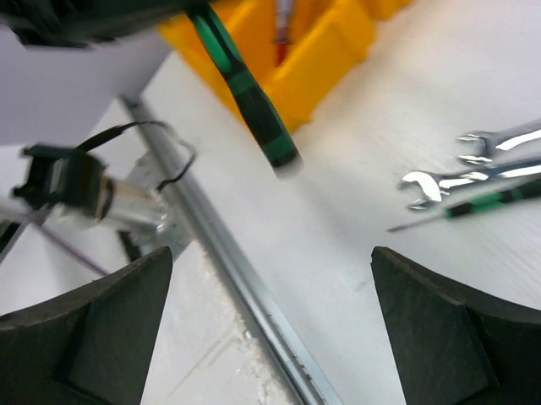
Q: With the camera turning rightward, would whatever is at the centre of the current view leave the shot later or earlier than the green-banded screwdriver @ (528,190)?
A: earlier
B: later
A: A
Q: If the green-banded screwdriver @ (528,190) and the green-handled screwdriver @ (262,118) swapped places, would the green-banded screwdriver @ (528,190) end up farther left in the picture?
A: no
B: yes
A: B
Q: If the green-banded screwdriver @ (528,190) and the green-handled screwdriver @ (262,118) swapped places, would the green-banded screwdriver @ (528,190) end up farther from the camera than it is now?
A: no
B: yes
A: A
